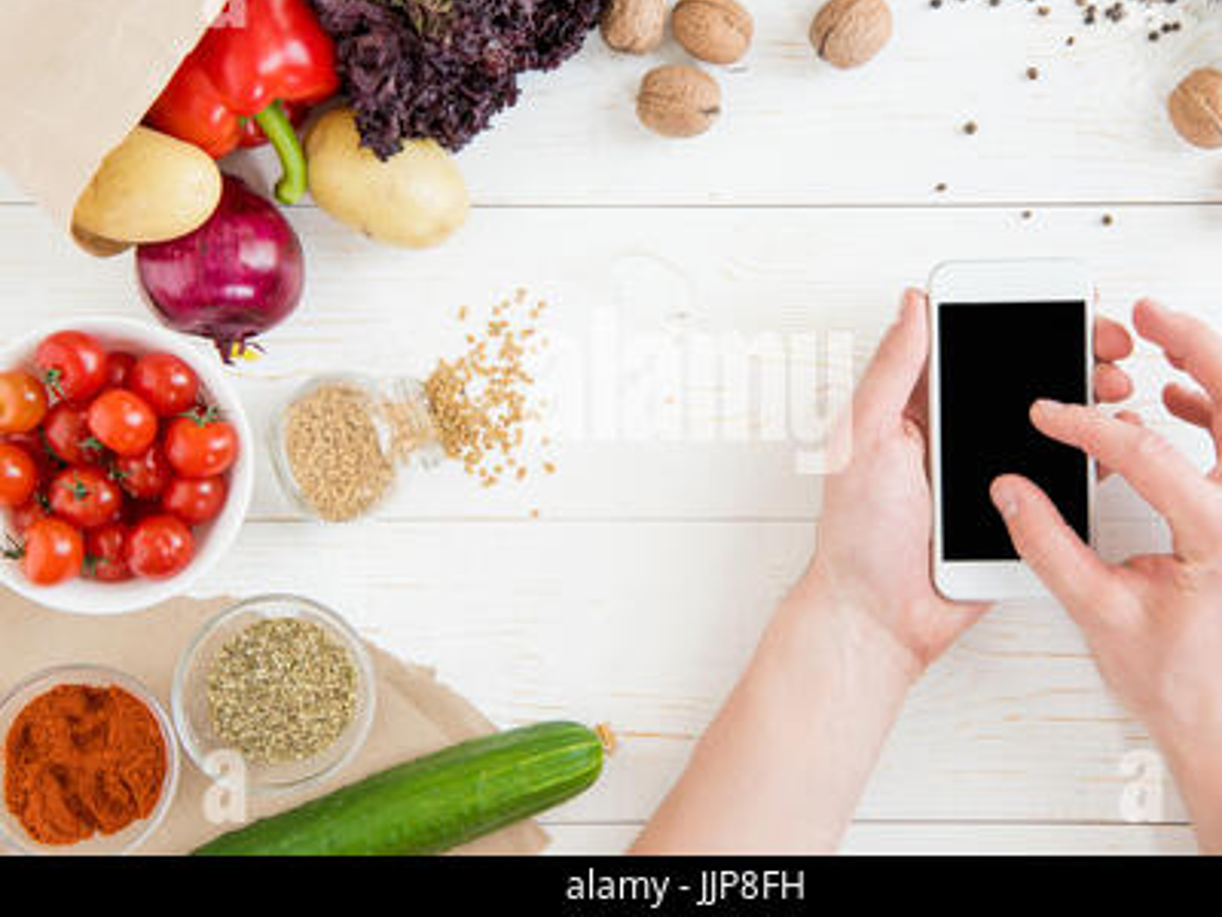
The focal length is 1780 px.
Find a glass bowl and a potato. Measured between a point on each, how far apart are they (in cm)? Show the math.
Glass bowl: pixel (200, 707), depth ≈ 77.3 cm
Potato: pixel (386, 184), depth ≈ 74.8 cm
Offset in the image plane ≈ 23.9 cm
Depth offset = 77.3 − 74.8 = 2.5 cm
Total distance = √(offset in the image plane² + depth offset²) = √(23.9² + 2.5²) = 24.0 cm
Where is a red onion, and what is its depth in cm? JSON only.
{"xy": [227, 273], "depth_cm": 74.1}
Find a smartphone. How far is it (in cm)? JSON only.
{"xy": [991, 411], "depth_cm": 74.9}
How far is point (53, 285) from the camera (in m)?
0.792
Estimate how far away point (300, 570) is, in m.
0.793
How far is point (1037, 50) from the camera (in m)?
0.794
